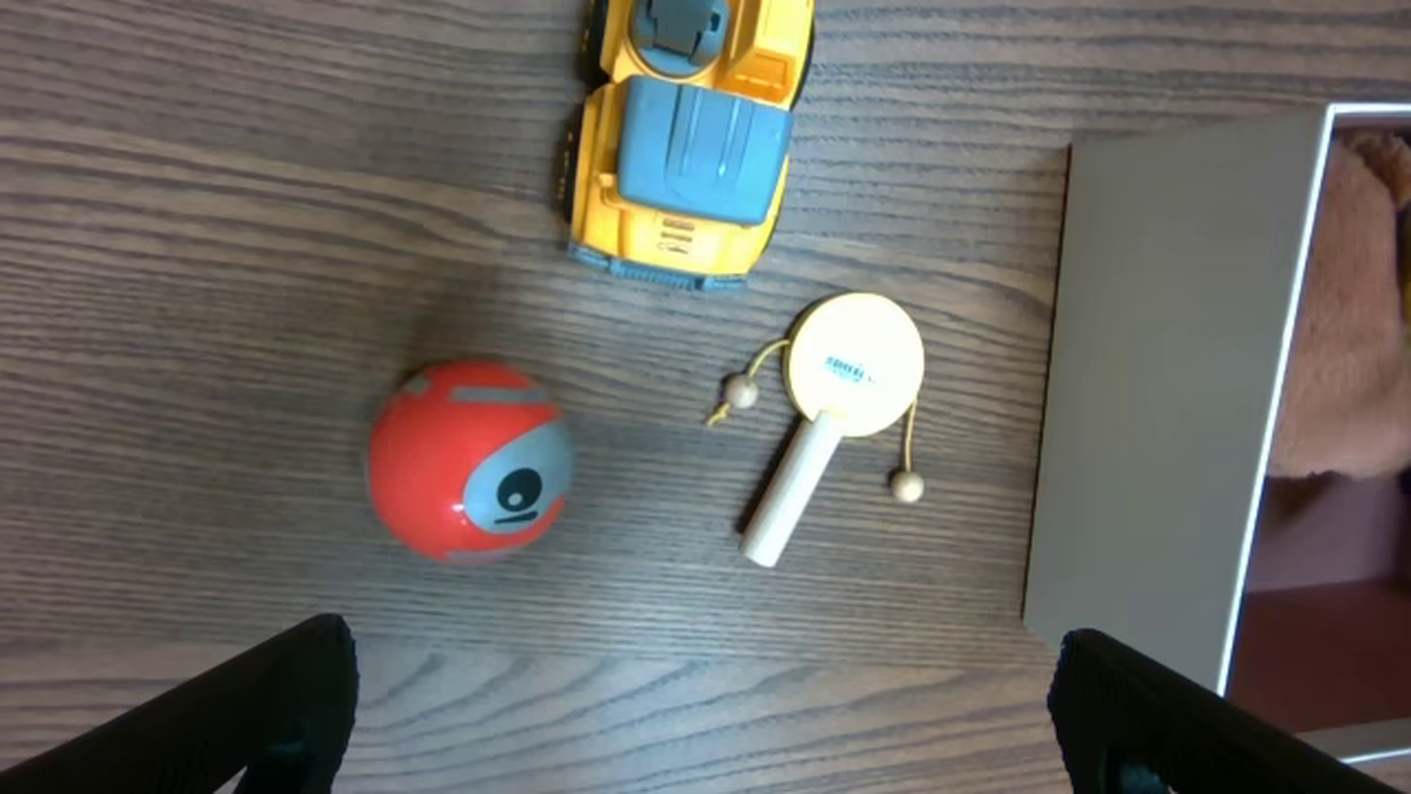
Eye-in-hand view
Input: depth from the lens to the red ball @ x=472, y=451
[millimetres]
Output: 185 mm.
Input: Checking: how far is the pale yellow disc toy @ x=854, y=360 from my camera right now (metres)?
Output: 0.248 m.
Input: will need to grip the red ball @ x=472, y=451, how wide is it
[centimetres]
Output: 5.3 cm.
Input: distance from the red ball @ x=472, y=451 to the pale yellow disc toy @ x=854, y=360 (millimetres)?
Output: 130 mm.
